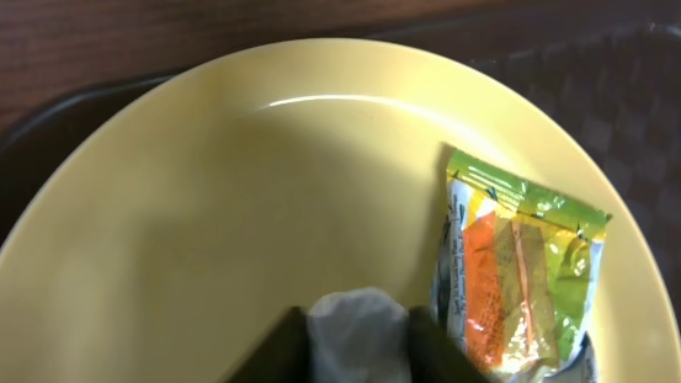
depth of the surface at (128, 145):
111 mm.
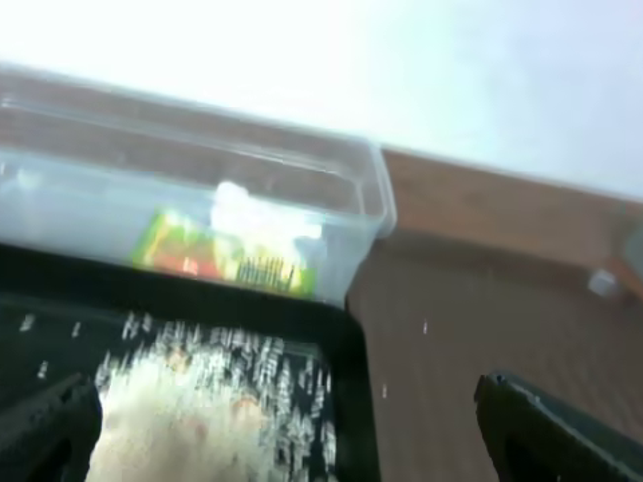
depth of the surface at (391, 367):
309 mm.
